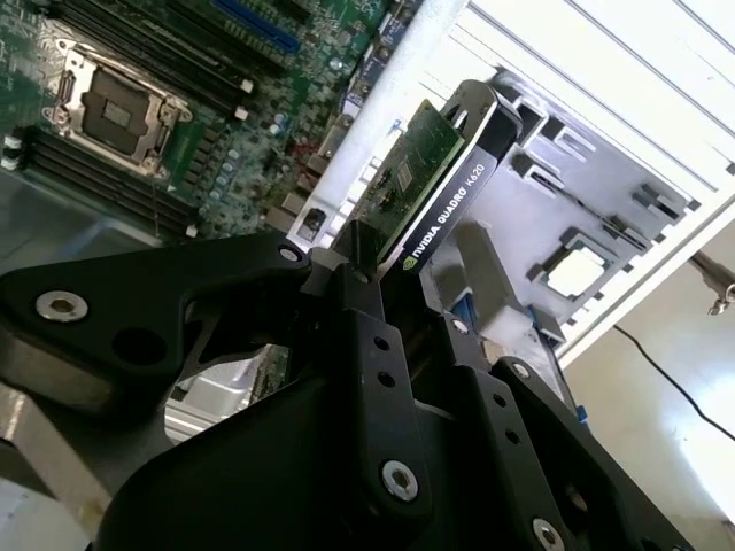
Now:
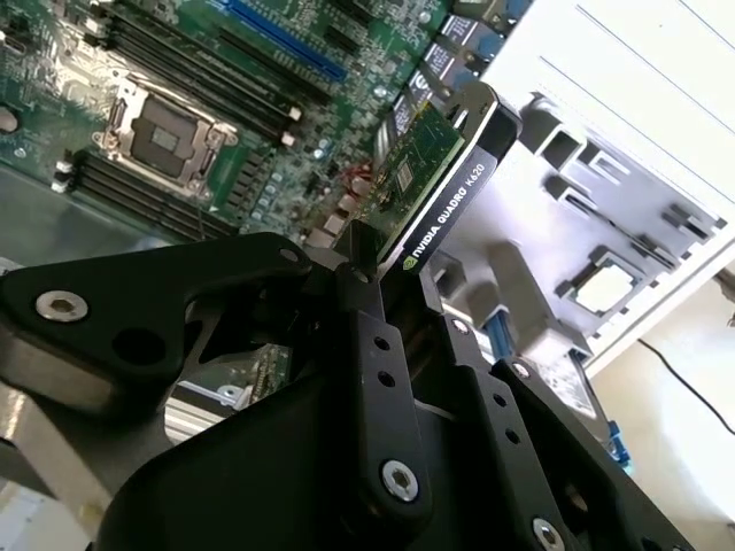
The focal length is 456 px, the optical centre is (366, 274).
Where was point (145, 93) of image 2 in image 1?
[93, 65]
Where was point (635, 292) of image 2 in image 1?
[608, 275]
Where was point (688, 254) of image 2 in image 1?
[662, 236]
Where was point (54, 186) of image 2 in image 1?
[4, 163]
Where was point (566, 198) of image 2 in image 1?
[532, 175]
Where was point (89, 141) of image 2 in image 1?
[39, 117]
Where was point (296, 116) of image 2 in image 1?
[248, 89]
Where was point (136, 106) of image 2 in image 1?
[84, 79]
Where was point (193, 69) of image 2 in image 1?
[141, 40]
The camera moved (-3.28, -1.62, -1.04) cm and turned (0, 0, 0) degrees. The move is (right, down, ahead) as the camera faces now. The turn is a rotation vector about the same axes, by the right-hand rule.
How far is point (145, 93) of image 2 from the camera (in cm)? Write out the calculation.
Same point in image 1: (93, 65)
Lens distortion: small
With the camera's turn undone = (93, 65) rotated by (0, 0, 0) degrees = (93, 65)
Parallax in x = 93 - 145 = -52 px
Pixels from centre = 93 - 366 = -273 px
Depth = (focal length * move right - pixels from centre * move ahead) / parallax = (456 * (-3.28) - (-273) * (-1.04)) / (-52) = (-1495.68 - 283.92) / (-52) = -1779.6 / (-52) = 34.2 cm
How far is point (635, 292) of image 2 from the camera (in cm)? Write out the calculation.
Same point in image 1: (608, 275)
Lens distortion: small
With the camera's turn undone = (608, 275) rotated by (0, 0, 0) degrees = (608, 275)
Parallax in x = 608 - 635 = -27 px
Pixels from centre = 608 - 366 = 242 px
Depth = (focal length * move right - pixels from centre * move ahead) / parallax = (456 * (-3.28) - 242 * (-1.04)) / (-27) = (-1495.68 - (-251.68)) / (-27) = -1244 / (-27) = 46.1 cm
